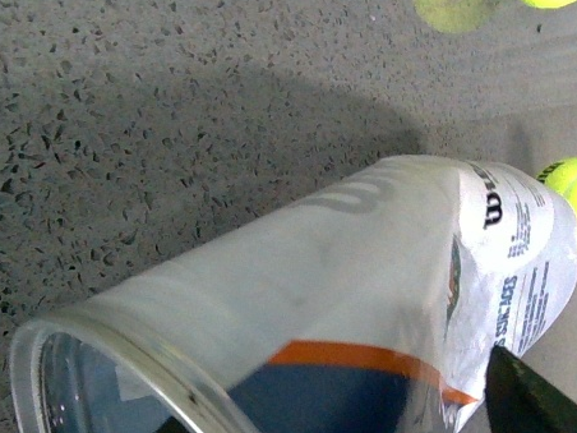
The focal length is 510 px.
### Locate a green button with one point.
No green button visible

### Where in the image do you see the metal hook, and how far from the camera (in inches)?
No metal hook in this image

